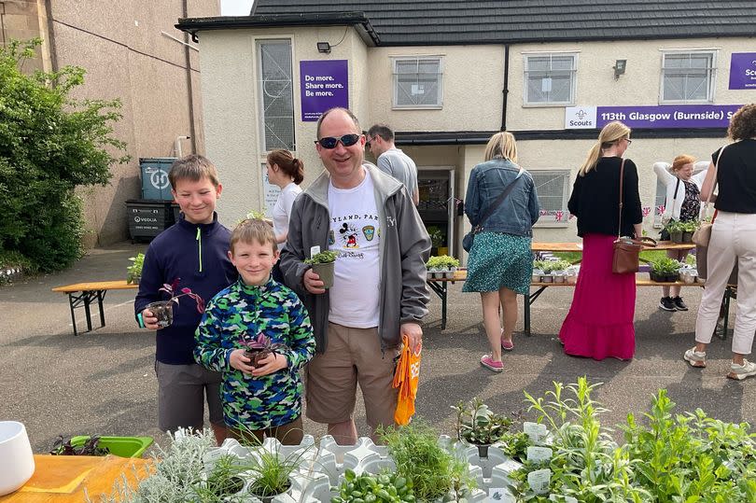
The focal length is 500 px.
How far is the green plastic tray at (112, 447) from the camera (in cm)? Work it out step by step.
Endpoints: (70, 441), (153, 442)
Real span ≈ 39.8 cm
Span in pixels = √((153 − 70)² + (442 − 441)²) = 83 px
Distance from the camera = focal length × real span ÷ span in pixels = 500 × 39.8 ÷ 83 = 239.8 cm
